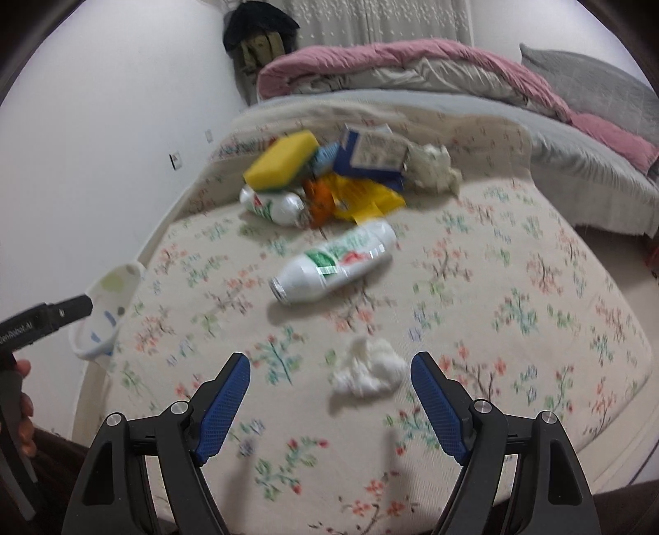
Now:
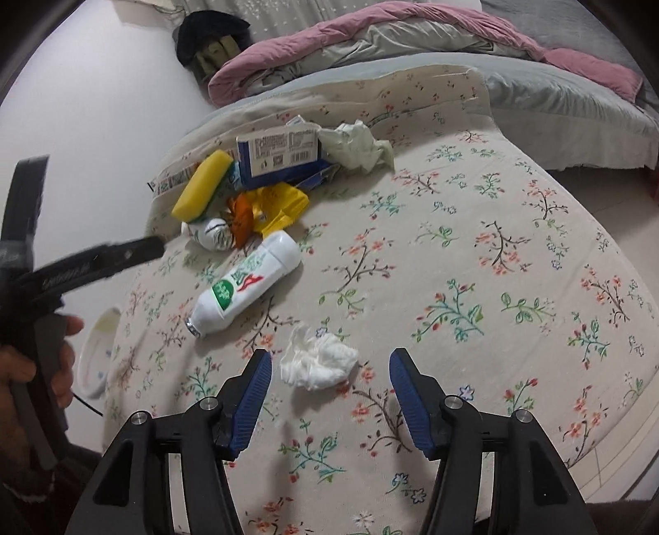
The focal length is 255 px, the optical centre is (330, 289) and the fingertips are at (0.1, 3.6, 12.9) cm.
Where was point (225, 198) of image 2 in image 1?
[301, 179]
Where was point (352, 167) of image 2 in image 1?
[428, 185]
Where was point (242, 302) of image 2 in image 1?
[347, 275]
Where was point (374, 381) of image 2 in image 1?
[469, 358]
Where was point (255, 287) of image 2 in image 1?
[362, 264]
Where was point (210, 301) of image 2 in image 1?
[310, 268]
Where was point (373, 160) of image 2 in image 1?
[445, 184]
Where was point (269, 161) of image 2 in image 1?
[367, 157]
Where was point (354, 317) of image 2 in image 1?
[446, 305]
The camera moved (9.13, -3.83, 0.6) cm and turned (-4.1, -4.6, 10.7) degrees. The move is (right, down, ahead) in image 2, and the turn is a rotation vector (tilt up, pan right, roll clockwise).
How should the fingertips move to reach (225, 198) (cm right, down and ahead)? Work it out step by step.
Same point in image 1: (301, 179)
Lens distortion: too large to triangulate
Depth by eye ~ 28.1 cm
Right of the camera ~ -13.0 cm
Down from the camera ~ -11.3 cm
Offset = (right, down, depth) - fingertips = (-13.0, -11.3, 28.1) - (0.1, 3.6, 12.9) = (-13.1, -14.9, 15.2) cm
Is that point where the fingertips would close? no
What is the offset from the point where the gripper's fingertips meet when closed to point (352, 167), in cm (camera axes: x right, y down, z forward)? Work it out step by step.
Same point in image 1: (428, 185)
Lens distortion: too large to triangulate
Depth by eye ~ 25.4 cm
Right of the camera ~ 2.4 cm
Down from the camera ~ -13.4 cm
Offset = (right, down, depth) - fingertips = (2.4, -13.4, 25.4) - (0.1, 3.6, 12.9) = (2.3, -17.0, 12.5) cm
Is that point where the fingertips would close? no
